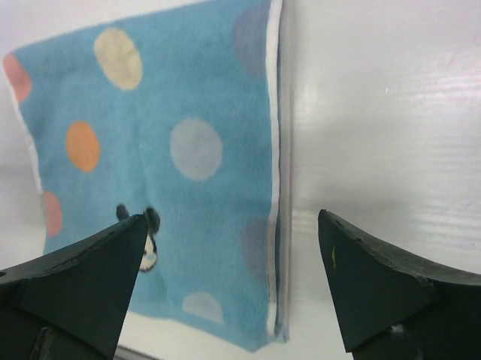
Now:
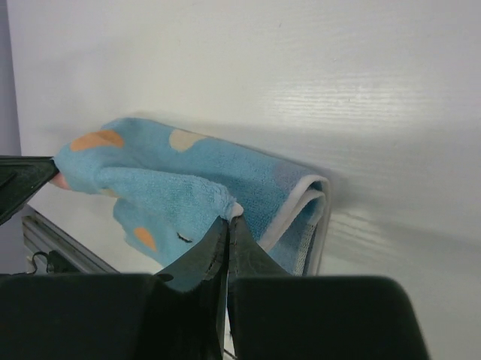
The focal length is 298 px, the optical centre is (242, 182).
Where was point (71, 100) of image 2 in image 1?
out of view
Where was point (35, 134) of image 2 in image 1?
out of view
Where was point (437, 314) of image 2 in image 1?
hidden
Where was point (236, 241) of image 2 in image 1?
on the gripper
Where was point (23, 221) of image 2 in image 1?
out of view
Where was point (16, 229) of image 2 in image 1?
out of view
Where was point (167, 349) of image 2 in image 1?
on the gripper
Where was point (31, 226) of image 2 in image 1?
out of view
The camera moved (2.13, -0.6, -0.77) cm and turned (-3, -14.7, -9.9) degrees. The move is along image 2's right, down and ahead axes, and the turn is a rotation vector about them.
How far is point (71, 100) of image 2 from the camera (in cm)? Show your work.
In image 1: out of view, so can't triangulate
Estimated depth ≈ 44.9 cm
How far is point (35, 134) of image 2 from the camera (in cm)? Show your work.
In image 1: out of view, so can't triangulate
Estimated depth ≈ 58.3 cm
